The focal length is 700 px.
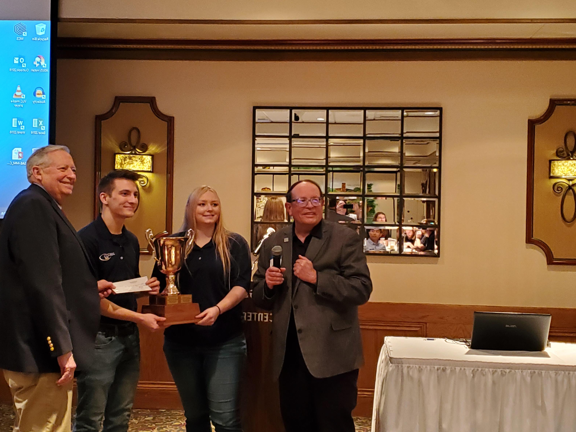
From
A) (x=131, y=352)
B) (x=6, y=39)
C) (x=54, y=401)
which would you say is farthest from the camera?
(x=6, y=39)

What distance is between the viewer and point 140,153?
17.7ft

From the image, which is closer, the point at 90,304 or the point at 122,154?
the point at 90,304

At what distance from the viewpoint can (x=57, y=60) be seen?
5.39 metres

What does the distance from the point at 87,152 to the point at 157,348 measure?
5.27 feet

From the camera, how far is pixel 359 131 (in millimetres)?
5310

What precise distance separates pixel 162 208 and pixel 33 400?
275cm

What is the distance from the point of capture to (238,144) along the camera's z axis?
5.37 meters

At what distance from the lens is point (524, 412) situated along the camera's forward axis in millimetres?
3496

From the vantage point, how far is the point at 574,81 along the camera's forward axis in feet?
17.1

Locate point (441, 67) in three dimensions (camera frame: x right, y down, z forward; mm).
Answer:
(1143, -1107, 5266)

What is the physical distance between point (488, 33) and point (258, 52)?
5.51 feet

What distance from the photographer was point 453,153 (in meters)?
5.28

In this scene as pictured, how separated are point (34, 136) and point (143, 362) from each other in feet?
6.20

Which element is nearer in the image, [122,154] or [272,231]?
[272,231]

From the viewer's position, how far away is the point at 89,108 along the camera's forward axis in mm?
5425

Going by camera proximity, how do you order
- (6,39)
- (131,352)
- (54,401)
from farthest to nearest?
1. (6,39)
2. (131,352)
3. (54,401)

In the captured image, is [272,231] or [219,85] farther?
[219,85]

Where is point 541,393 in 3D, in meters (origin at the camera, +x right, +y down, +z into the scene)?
(1.23, 0.86, 3.50)

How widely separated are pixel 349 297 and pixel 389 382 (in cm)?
53

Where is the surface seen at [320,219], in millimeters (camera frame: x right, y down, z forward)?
(164, 19, 3598)

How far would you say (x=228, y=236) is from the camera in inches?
137

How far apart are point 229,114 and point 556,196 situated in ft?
8.21
